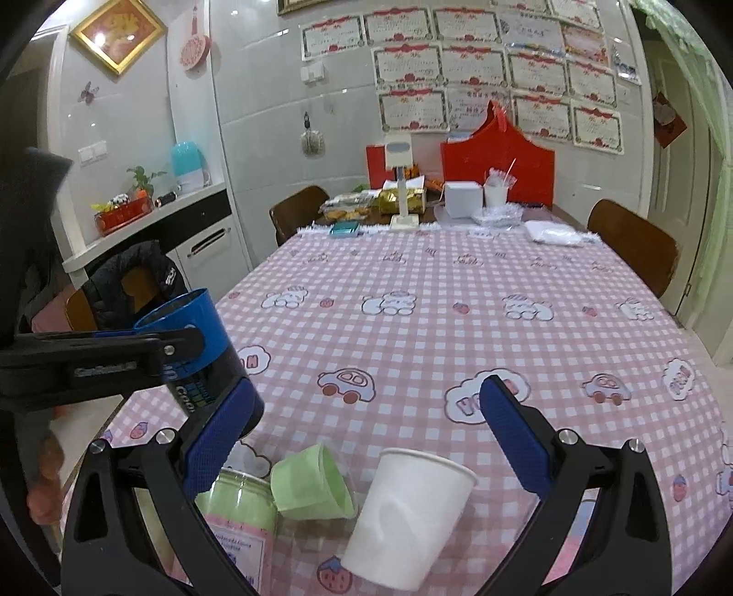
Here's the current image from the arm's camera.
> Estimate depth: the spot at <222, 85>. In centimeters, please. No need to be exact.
That's 98 cm.
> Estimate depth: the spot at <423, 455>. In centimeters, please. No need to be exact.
That's 15 cm.
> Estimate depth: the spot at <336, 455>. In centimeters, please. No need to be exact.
That's 22 cm.
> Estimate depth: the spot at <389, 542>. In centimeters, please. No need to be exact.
That's 11 cm.
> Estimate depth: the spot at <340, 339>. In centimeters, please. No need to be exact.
That's 36 cm.
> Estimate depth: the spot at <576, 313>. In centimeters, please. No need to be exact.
That's 33 cm.
